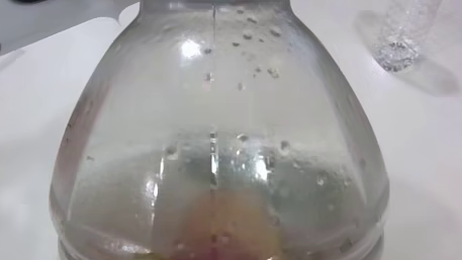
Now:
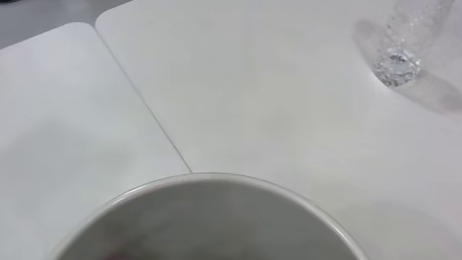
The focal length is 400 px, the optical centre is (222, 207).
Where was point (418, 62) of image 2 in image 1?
[416, 48]
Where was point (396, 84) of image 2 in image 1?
[396, 69]
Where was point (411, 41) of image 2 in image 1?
[408, 29]
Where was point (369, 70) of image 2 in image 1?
[371, 57]
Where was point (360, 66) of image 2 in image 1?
[362, 53]
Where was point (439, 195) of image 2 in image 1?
[432, 170]
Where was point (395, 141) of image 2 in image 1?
[393, 121]
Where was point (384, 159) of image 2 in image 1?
[382, 138]
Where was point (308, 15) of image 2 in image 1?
[315, 7]
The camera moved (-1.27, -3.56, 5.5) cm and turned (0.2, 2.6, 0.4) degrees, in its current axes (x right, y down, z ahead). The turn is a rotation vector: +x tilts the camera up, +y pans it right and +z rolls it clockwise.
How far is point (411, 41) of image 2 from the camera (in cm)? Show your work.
Same point in image 1: (408, 29)
Lens distortion: small
Corrected for the turn = (408, 29) rotated by (-0.2, -2.6, -0.4) degrees = (385, 33)
Disparity in x = 385 - 411 = -26 px
Pixels from centre = 385 - 222 = 163 px
Depth = (focal length · move right - pixels from centre · move ahead) / disparity = (400 · (-1.27) - 163 · 5.5) / (-26) = (-508 - 896.5) / (-26) = -1404.5 / (-26) = 54.0 cm
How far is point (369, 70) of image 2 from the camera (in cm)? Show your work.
Same point in image 1: (371, 57)
Lens distortion: small
Corrected for the turn = (371, 57) rotated by (-0.2, -2.6, -0.4) degrees = (349, 60)
Disparity in x = 349 - 369 = -20 px
Pixels from centre = 349 - 222 = 127 px
Depth = (focal length · move right - pixels from centre · move ahead) / disparity = (400 · (-1.27) - 127 · 5.5) / (-20) = (-508 - 698.5) / (-20) = -1206.5 / (-20) = 60.3 cm
